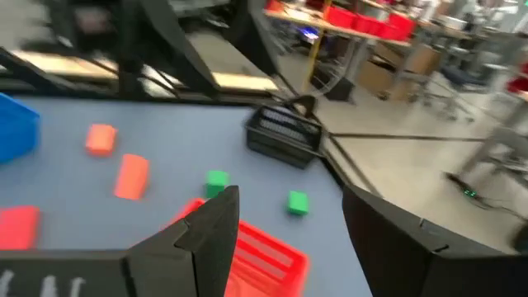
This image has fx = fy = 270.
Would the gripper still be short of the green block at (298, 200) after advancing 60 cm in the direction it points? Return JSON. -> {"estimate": false}
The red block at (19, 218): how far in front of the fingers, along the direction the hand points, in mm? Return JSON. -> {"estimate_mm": 148}
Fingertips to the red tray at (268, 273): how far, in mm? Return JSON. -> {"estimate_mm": 249}
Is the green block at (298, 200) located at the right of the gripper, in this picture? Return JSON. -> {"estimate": true}
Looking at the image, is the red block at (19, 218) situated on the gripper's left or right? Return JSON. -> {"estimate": "left"}
